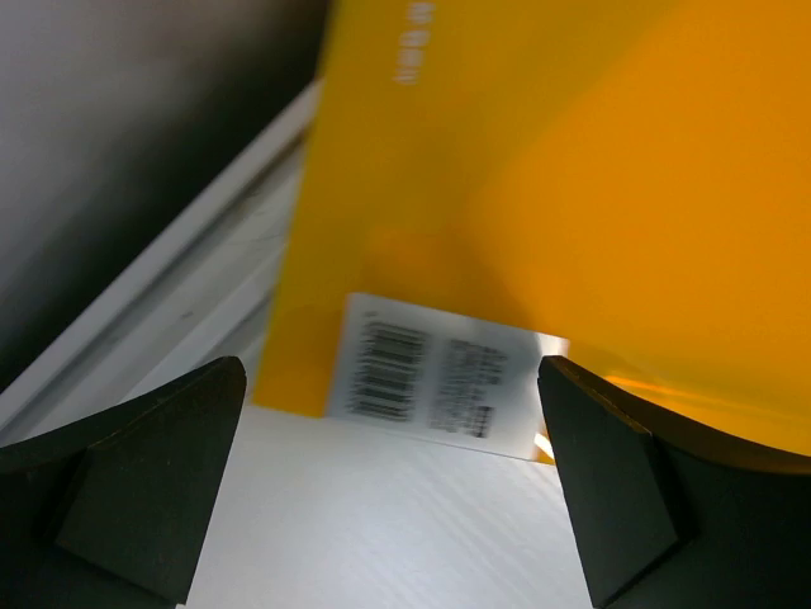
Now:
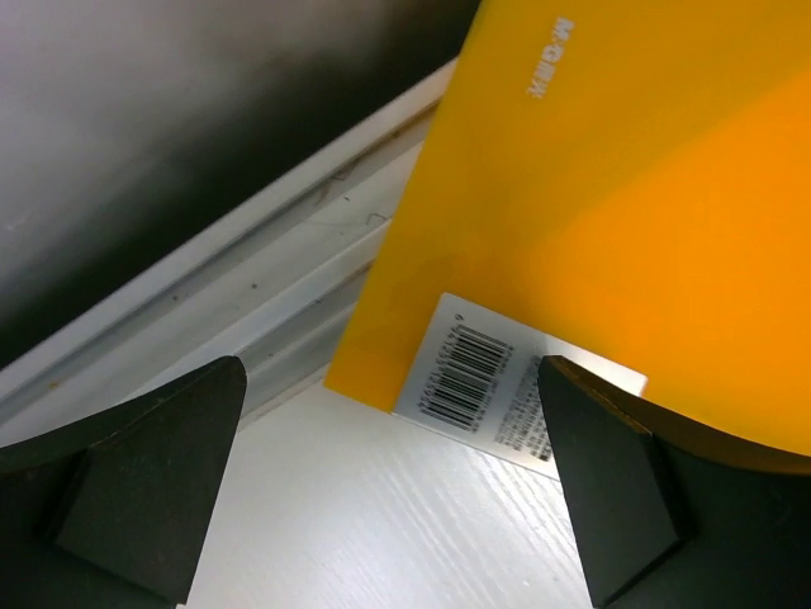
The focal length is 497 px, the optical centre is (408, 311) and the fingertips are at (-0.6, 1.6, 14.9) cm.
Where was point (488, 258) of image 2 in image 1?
[389, 251]
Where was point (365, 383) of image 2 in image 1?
[292, 395]
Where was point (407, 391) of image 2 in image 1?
[333, 394]
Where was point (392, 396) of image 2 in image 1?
[318, 402]
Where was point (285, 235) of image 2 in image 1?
[207, 260]
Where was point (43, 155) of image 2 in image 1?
out of view
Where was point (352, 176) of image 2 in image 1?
[263, 191]
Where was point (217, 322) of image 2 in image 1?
[152, 358]
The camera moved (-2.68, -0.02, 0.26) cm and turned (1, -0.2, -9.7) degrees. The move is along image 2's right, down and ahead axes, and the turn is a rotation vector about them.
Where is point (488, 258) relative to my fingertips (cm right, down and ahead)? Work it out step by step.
In image 1: (389, 251)
Lens distortion: small
With the camera's turn undone = (389, 251) rotated by (-1, 0.2, 9.7) degrees = (400, 258)
Shift in x = 400 - 488 = -88 px
Pixels from centre = 400 - 408 = -8 px
Depth = (focal length · move right - pixels from centre · move ahead) / shift = (497 · (-2.68) - (-8) · 0.26) / (-88) = (-1331.96 - (-2.08)) / (-88) = -1329.88 / (-88) = 15.1 cm
Right of the camera = (x - centre x) · depth / focal length = (488 - 408) · 15.1 / 497 = 2.4 cm
Down from the camera = (y - centre y) · depth / focal length = (258 - 311) · 15.1 / 497 = -1.6 cm
From the fingertips = (right, down, depth) - fingertips = (2.4, -1.6, 15.1) - (-0.6, 1.6, 14.9) = (3.0, -3.2, 0.2) cm
Between the fingers? no
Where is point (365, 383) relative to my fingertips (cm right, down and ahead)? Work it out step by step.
In image 1: (292, 395)
Lens distortion: small
With the camera's turn undone = (292, 395) rotated by (-1, 0.2, 9.7) degrees = (280, 383)
Shift in x = 280 - 365 = -85 px
Pixels from centre = 280 - 408 = -128 px
Depth = (focal length · move right - pixels from centre · move ahead) / shift = (497 · (-2.68) - (-128) · 0.26) / (-85) = (-1331.96 - (-33.28)) / (-85) = -1298.68 / (-85) = 15.3 cm
Right of the camera = (x - centre x) · depth / focal length = (365 - 408) · 15.3 / 497 = -1.3 cm
Down from the camera = (y - centre y) · depth / focal length = (383 - 311) · 15.3 / 497 = 2.2 cm
From the fingertips = (right, down, depth) - fingertips = (-1.3, 2.2, 15.3) - (-0.6, 1.6, 14.9) = (-0.7, 0.6, 0.4) cm
Between the fingers? yes
